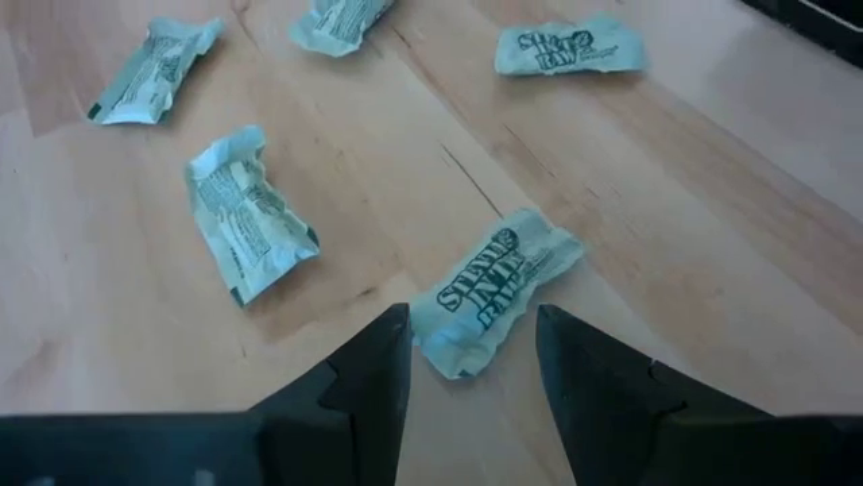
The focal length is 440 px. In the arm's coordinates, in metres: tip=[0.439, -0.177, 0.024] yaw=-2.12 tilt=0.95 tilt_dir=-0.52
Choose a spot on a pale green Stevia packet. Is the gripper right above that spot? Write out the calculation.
Pale green Stevia packet: pixel (259, 236)
Where the gripper would land: (475, 323)
Error right in the picture ≈ -0.060 m
Error up in the picture ≈ 0.028 m
Picture right, in the arm's axes = (cos(yaw), sin(yaw)) = (cos(-2.12), sin(-2.12)) = (-0.522, -0.853)
Picture up, in the arm's axes = (-sin(yaw), cos(yaw)) = (0.853, -0.522)
Move = error right * picture right + error up * picture up = -0.060 * (-0.522, -0.853) + 0.028 * (0.853, -0.522) = (0.055, 0.037) m
Goal = tip + move = (0.439, -0.177) + (0.055, 0.037) = (0.494, -0.140) m
Distance to move = sqrt(0.055^2 + 0.037^2) = 0.066 m
Lined up (within 0.02 m)? 0.066 >= 0.02, so no
